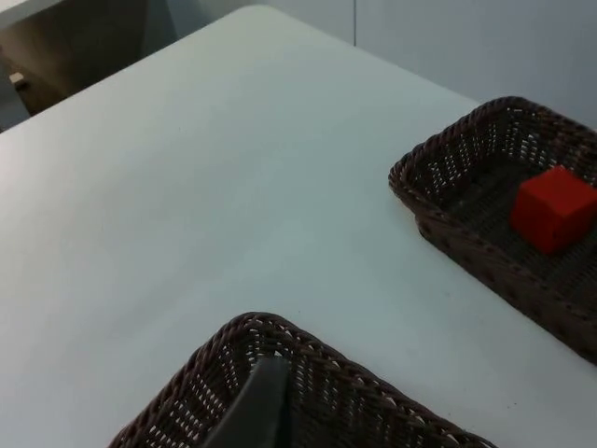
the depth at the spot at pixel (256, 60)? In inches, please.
31.4 inches

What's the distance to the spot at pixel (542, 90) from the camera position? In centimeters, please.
62.4 centimeters

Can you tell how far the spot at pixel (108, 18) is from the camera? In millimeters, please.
1294 millimeters

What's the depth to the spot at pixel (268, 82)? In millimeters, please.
760 millimeters

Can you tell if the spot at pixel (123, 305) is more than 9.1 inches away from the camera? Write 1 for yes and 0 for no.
1

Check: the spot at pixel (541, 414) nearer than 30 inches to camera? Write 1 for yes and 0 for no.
1

